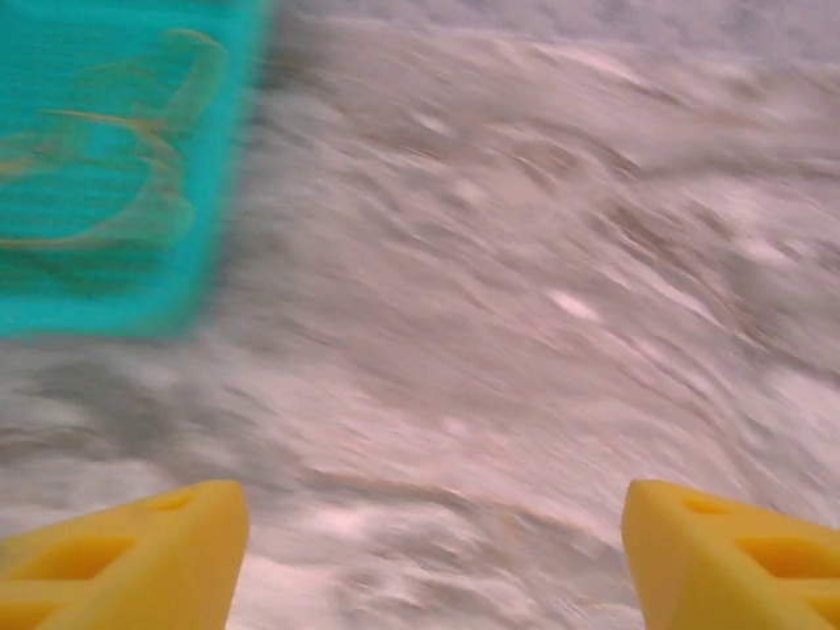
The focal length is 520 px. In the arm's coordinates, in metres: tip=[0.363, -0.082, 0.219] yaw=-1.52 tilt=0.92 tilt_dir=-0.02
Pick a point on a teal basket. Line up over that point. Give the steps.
Teal basket: pixel (124, 95)
Spot straight below the gripper: (402, 555)
Gap right in the picture ≈ -0.214 m
Gap up in the picture ≈ 0.308 m
Picture right, in the arm's axes = (cos(yaw), sin(yaw)) = (cos(-1.52), sin(-1.52)) = (0.051, -0.999)
Picture up, in the arm's axes = (-sin(yaw), cos(yaw)) = (0.999, 0.051)
Move = gap right × picture right + gap up × picture up = -0.214 × (0.051, -0.999) + 0.308 × (0.999, 0.051) = (0.297, 0.229) m
Target = tip + move = (0.363, -0.082) + (0.297, 0.229) = (0.660, 0.147) m
Distance to move = √(0.297² + 0.229²) = 0.375 m
Lined up before moving (within 0.02 m)? 0.375 ≥ 0.02, so no
